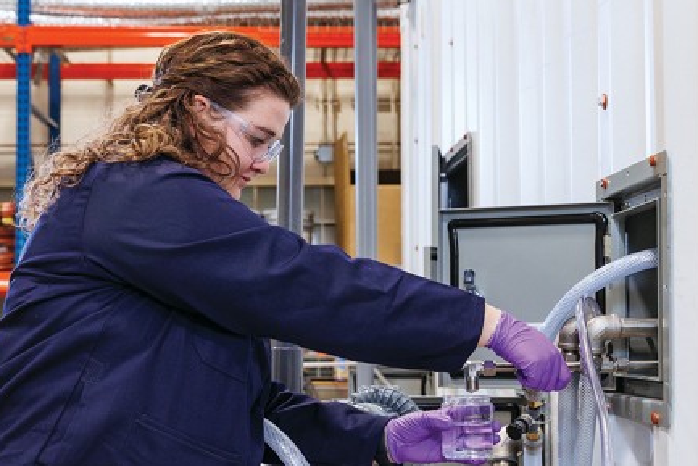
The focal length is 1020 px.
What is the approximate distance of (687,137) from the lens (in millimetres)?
1377

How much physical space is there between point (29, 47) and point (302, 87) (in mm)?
4143

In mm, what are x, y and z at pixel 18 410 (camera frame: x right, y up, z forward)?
(-470, -252, 1432)

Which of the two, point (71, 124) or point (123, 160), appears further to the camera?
point (71, 124)

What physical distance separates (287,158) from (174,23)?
11.5 feet

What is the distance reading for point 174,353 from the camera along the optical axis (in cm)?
145

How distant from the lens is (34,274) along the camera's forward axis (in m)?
1.51

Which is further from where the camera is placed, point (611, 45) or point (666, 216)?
point (611, 45)

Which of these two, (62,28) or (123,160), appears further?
(62,28)

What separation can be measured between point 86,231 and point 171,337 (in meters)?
0.20

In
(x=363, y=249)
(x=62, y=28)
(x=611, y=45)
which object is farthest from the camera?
(x=62, y=28)

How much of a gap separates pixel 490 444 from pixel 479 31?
167 cm

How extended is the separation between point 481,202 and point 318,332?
1.69 m

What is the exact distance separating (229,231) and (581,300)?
0.54m

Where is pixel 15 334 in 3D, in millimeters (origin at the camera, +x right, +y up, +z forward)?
(-493, -150, 1491)

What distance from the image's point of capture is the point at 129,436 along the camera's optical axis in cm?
140

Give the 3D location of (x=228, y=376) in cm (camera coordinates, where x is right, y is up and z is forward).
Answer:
(-18, -21, 149)

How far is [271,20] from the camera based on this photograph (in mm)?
5704

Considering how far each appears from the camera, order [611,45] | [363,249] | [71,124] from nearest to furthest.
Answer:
[611,45], [363,249], [71,124]

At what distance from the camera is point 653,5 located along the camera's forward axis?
4.95 feet

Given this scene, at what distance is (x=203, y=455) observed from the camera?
144 centimetres

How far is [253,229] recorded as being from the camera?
4.54ft

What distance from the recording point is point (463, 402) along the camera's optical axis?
1.60 meters
